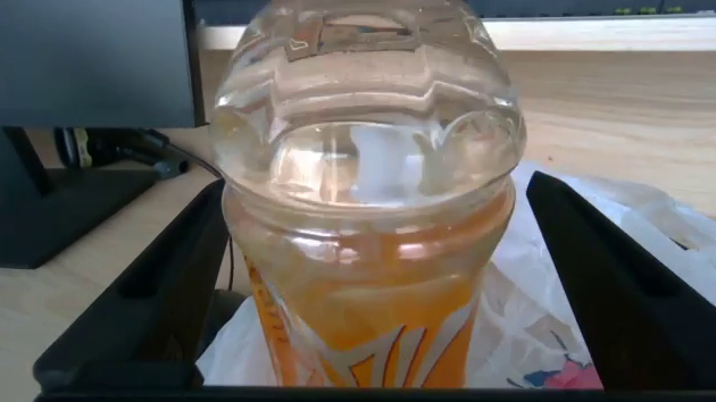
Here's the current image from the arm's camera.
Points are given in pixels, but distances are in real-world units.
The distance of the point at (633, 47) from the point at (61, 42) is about 44.4 cm.
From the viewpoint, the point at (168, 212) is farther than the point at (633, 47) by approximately 16.4 cm.
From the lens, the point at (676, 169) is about 36.3 cm away.
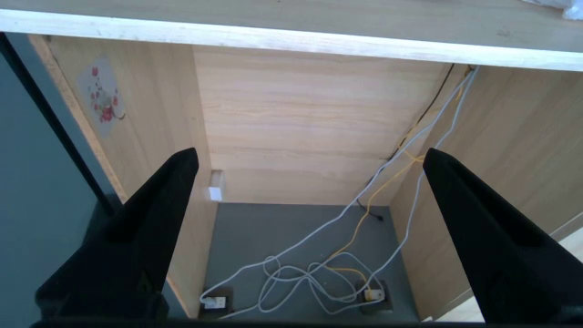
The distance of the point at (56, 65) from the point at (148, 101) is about 22.4 cm.
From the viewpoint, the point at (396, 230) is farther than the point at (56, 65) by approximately 101.2 cm.
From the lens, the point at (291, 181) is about 121.7 cm away.
